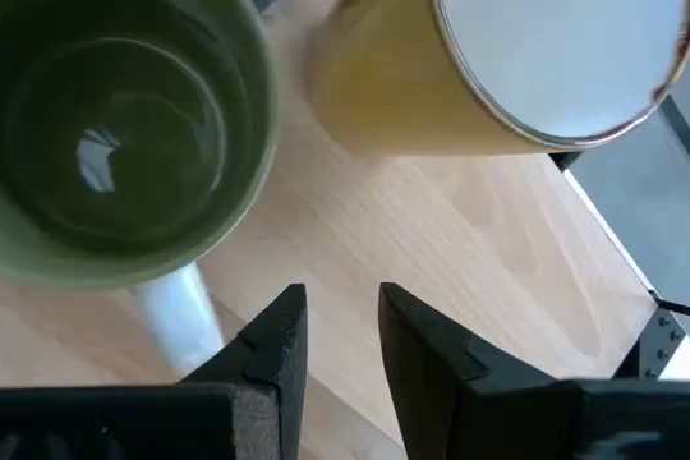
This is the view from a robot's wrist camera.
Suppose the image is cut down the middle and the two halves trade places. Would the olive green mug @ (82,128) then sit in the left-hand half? no
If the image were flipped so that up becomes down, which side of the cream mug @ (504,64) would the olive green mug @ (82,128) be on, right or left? left
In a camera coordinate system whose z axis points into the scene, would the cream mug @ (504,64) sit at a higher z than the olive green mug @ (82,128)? no
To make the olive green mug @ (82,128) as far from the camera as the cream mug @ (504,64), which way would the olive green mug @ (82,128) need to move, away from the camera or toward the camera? toward the camera
